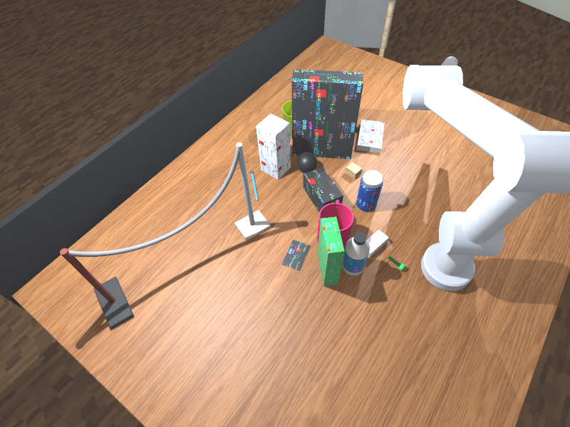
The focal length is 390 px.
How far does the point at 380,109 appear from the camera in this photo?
4.656 ft

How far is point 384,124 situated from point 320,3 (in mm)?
631

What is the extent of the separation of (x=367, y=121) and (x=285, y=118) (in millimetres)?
294

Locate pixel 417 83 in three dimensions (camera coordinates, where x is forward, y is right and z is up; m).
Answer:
(0.864, 0.295, 0.290)

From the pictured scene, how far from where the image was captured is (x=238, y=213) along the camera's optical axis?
116.4cm

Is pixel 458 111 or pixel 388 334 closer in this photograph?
pixel 458 111

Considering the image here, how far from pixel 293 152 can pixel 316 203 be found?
9.04 inches

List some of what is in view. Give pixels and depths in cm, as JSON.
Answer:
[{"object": "box", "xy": [320, 188], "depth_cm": 112.9}, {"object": "block", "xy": [353, 170], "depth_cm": 121.7}, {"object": "ball", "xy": [306, 162], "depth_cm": 119.9}, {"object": "jar", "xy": [369, 190], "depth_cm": 107.1}]

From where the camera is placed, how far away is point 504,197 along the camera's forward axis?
68.9cm

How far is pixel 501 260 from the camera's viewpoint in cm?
105.2

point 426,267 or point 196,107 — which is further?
point 196,107

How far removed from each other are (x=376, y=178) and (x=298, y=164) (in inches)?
10.25

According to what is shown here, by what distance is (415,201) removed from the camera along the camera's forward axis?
1.176 m

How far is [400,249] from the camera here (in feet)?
3.543

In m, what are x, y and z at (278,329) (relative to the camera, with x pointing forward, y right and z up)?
(0.958, -0.017, -0.287)

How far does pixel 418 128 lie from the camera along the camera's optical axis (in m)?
1.358

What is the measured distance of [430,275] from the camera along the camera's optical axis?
0.998 meters

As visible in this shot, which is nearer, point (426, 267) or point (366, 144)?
point (426, 267)
